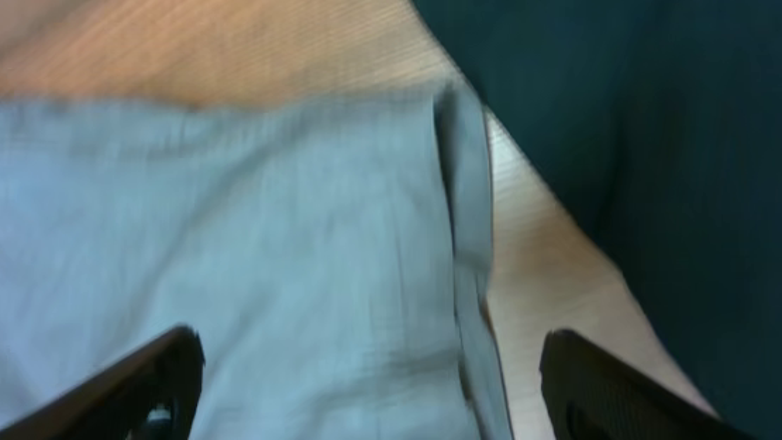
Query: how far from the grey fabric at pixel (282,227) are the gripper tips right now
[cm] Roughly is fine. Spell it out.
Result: Nineteen centimetres.
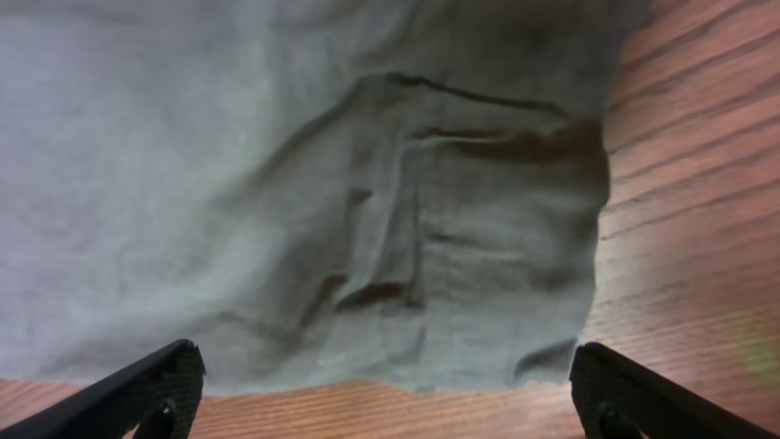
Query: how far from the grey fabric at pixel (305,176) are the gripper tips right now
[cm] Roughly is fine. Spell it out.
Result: Six centimetres.
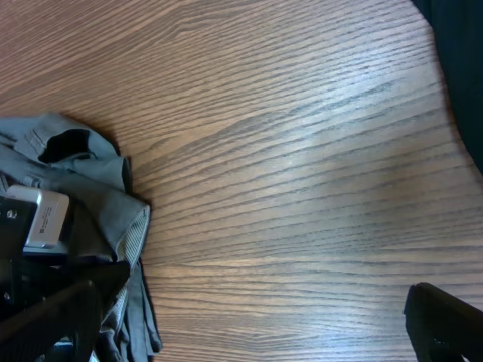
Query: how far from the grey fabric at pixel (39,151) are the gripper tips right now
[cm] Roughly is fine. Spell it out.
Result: Thirty centimetres.
